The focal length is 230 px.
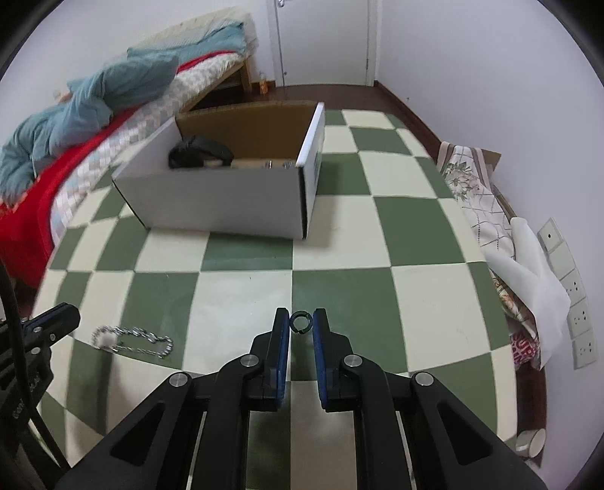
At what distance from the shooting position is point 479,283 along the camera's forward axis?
15.6cm

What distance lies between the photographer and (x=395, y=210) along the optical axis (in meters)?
0.203

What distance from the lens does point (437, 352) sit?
5.14 inches

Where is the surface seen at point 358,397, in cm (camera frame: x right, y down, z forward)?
(1.8, 4.4, 6.1)

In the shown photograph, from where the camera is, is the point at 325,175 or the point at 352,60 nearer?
the point at 325,175

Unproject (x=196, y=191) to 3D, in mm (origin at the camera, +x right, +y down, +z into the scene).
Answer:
(-78, -48, 157)

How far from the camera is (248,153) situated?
0.828 feet

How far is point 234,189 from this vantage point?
15.2 cm

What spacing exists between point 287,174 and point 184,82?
987 mm

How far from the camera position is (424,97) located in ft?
3.302

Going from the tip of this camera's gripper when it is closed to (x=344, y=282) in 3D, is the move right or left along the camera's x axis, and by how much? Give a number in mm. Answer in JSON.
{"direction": "right", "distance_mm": 30}

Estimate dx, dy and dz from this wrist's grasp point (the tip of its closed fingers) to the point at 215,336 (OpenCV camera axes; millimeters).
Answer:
(-60, 19, 18)

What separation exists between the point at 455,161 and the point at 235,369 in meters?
0.701

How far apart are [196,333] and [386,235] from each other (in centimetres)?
16.9

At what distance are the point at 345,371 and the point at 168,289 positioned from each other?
158mm

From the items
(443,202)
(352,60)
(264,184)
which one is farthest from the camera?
(352,60)

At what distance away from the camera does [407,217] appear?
0.198 m

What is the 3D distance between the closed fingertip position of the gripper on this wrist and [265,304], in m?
0.040

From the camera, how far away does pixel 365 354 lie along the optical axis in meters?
0.136

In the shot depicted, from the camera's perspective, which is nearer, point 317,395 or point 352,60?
point 317,395

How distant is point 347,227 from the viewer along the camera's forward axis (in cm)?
19.4

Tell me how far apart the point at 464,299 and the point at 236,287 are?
0.588 feet

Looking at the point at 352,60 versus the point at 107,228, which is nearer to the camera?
the point at 107,228

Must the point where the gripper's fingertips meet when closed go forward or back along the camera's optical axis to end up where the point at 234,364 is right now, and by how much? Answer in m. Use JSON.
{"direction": "back", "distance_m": 0.057}

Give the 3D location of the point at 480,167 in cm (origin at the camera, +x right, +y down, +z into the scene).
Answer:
(55.2, -27.1, 51.9)

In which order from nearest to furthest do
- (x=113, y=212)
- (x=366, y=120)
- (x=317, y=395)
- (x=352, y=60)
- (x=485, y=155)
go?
1. (x=317, y=395)
2. (x=113, y=212)
3. (x=366, y=120)
4. (x=485, y=155)
5. (x=352, y=60)

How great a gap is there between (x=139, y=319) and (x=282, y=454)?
14.9 centimetres
